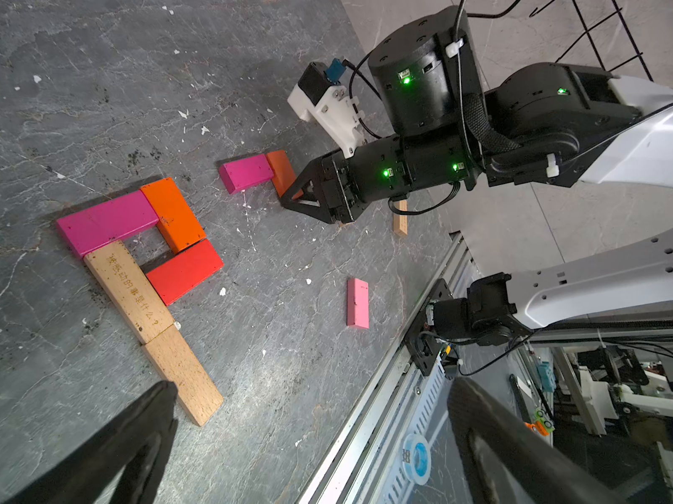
shift to point the gripper at the magenta brick near (120, 217) ... Left by 14.9 centimeters, then up by 0.5 centimeters.
L/R offset from the gripper to the orange brick near (178, 226) ... Left by 11.7 centimeters.
the red rectangular wooden brick near (181, 274) left-right relation to gripper ... Left.
